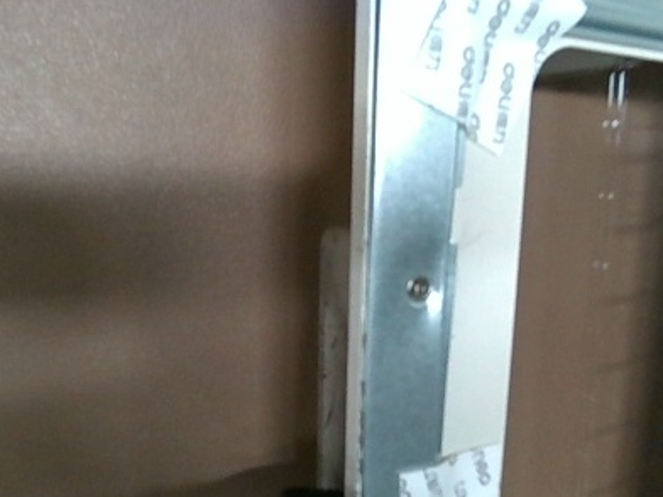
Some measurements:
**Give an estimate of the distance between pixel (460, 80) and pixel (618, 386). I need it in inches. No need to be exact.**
6 inches

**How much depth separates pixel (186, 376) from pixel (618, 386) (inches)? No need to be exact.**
3 inches

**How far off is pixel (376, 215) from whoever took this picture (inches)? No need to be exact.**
5 inches

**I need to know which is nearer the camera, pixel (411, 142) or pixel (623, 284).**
pixel (411, 142)

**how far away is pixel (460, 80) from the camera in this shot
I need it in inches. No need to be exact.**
5 inches

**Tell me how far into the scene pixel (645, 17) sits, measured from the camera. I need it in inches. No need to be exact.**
6 inches

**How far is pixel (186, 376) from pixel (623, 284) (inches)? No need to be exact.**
6 inches

